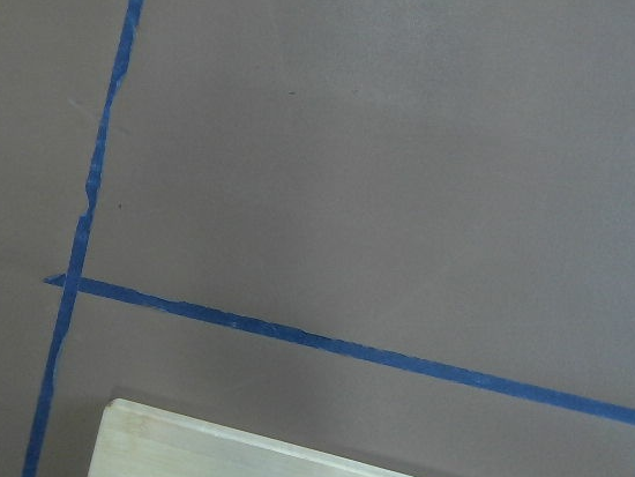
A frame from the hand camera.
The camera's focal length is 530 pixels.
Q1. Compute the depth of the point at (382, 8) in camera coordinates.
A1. 35.2 cm

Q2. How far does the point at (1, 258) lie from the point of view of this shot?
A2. 36.1 cm

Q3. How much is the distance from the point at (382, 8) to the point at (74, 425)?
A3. 35.1 cm

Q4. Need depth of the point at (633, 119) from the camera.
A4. 35.3 cm

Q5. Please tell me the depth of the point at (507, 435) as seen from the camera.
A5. 36.2 cm

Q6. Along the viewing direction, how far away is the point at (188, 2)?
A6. 35.4 cm

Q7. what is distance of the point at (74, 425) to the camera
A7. 36.4 cm

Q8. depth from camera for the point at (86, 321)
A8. 36.2 cm

